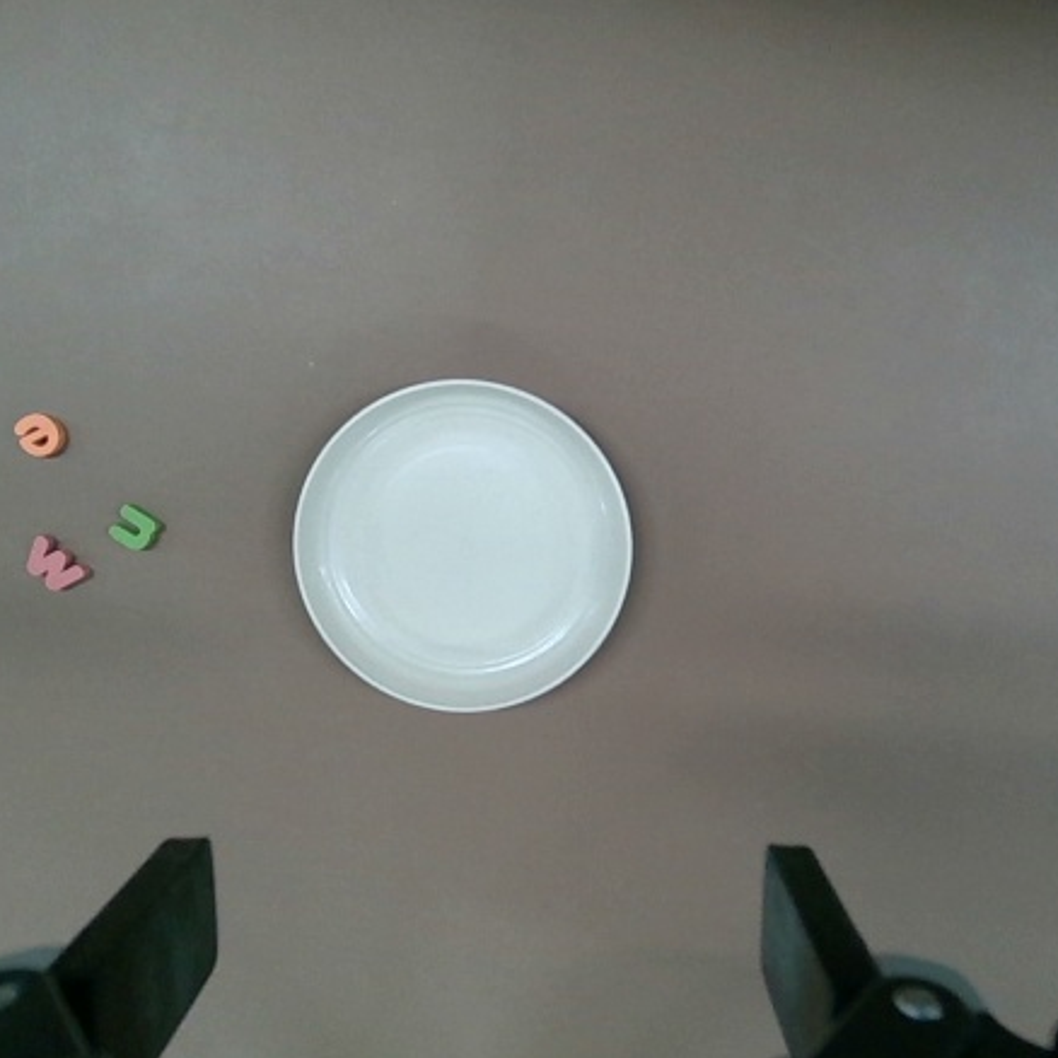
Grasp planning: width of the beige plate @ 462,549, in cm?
20 centimetres
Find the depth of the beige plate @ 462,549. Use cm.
57 centimetres
